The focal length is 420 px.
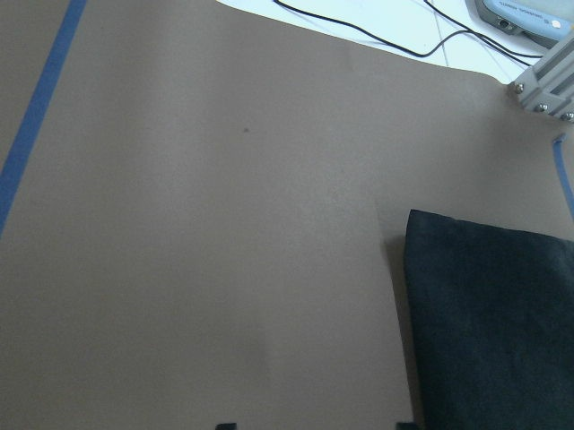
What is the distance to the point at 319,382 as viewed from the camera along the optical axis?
217 mm

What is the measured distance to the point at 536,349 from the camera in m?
0.266

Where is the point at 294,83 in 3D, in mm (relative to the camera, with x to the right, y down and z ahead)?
(5, -99, 309)

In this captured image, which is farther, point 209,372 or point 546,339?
point 546,339

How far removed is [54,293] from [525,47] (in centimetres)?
71.9

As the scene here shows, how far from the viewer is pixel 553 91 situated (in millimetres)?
360

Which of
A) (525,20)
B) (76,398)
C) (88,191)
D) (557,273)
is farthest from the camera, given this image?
(525,20)

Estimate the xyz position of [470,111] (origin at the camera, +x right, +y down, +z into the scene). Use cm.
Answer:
(15.8, -9.1, 35.9)

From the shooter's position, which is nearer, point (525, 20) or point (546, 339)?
point (546, 339)

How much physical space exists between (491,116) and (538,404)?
9.17 inches

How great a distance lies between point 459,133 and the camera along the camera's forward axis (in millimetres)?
343

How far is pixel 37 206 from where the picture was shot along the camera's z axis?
0.213 metres

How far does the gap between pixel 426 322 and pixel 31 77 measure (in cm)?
27.5

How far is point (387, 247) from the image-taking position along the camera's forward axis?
269mm

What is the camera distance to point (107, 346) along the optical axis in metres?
0.195

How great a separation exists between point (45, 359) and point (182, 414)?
0.066 metres

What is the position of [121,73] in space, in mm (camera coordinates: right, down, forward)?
(-106, -92, 266)

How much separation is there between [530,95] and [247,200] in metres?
0.283

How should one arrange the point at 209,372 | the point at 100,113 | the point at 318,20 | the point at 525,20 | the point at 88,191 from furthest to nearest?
the point at 525,20
the point at 318,20
the point at 100,113
the point at 88,191
the point at 209,372

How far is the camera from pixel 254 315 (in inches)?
8.75

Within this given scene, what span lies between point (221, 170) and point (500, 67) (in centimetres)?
52.7

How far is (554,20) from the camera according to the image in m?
0.655

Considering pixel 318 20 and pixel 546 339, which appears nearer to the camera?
pixel 546 339
